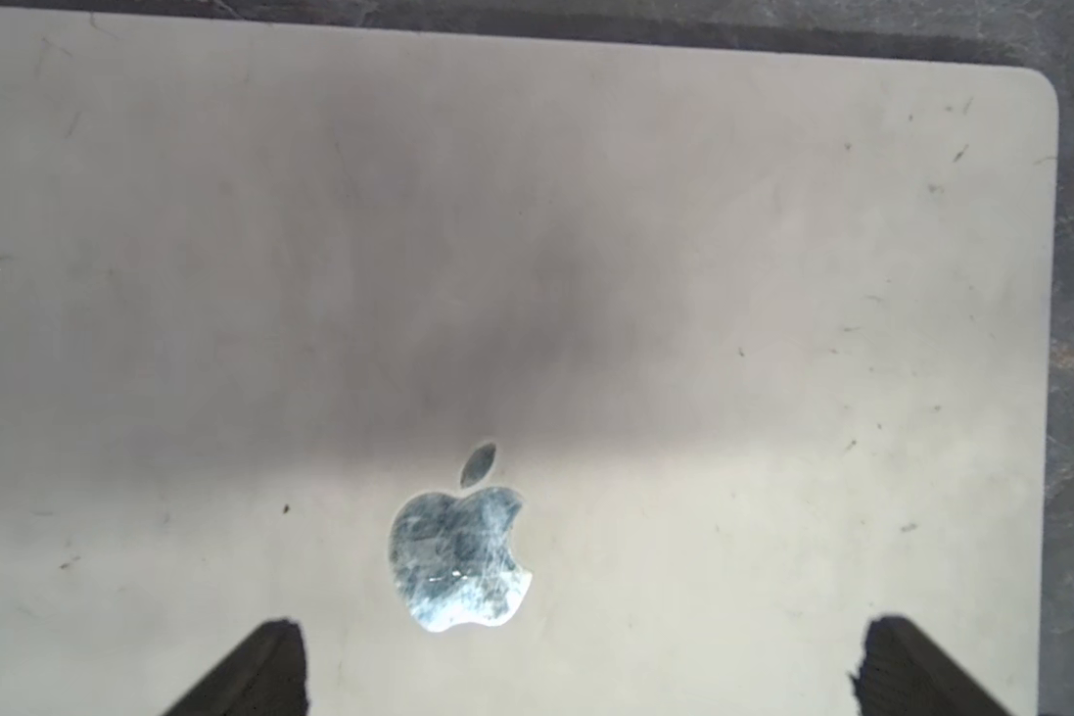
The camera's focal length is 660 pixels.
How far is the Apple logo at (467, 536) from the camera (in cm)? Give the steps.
Physical span ≈ 2.7 cm
Edge pixels: (389, 546), (510, 532)
Span in pixels = √((510 - 389)² + (546 - 532)²) = 122 px
Distance from the camera = focal length × physical span / span in pixels = 660 × 2.7 / 122 = 14.6 cm
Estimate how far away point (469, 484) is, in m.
0.147
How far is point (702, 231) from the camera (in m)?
0.154
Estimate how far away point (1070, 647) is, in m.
0.193
